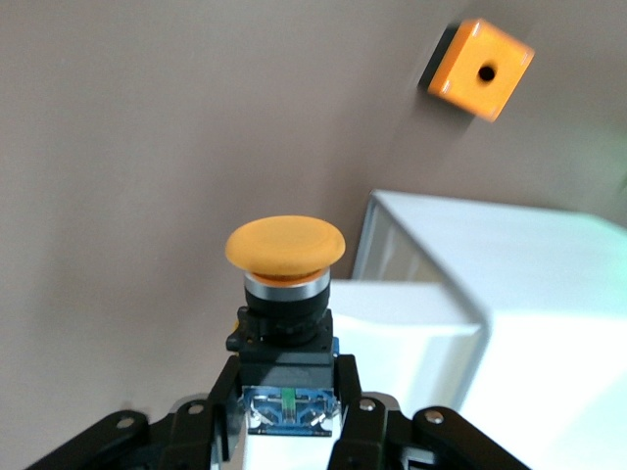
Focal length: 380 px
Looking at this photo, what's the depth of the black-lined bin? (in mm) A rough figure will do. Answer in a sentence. No black-lined bin in view, so I can't say.
Looking at this photo, what's the depth of the blue block? (in mm) A rough figure will do. Tell me briefly. About 138 millimeters.
Is an orange cube visible? yes
Point to the yellow button. [285, 247]
